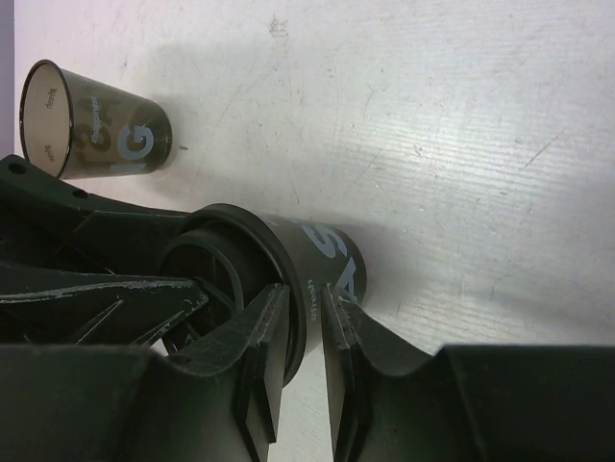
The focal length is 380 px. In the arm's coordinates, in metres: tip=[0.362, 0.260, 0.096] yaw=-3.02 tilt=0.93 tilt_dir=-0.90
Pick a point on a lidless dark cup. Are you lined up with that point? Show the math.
Lidless dark cup: pixel (106, 135)
Where the gripper would land if lowered straight down: (301, 276)
Gap right in the picture ≈ -0.189 m
Gap up in the picture ≈ 0.074 m
Picture right, in the arm's axes = (cos(yaw), sin(yaw)) = (cos(-3.02), sin(-3.02)) = (-0.993, -0.121)
Picture up, in the arm's axes = (-sin(yaw), cos(yaw)) = (0.121, -0.993)
Move = gap right · picture right + gap up · picture up = -0.189 · (-0.993, -0.121) + 0.074 · (0.121, -0.993) = (0.197, -0.051) m
Goal = tip + move = (0.362, 0.260) + (0.197, -0.051) = (0.559, 0.209) m
Length of the move = √(0.197² + (-0.051)²) = 0.203 m
Lined up (within 0.02 m)? 0.203 ≥ 0.02, so no
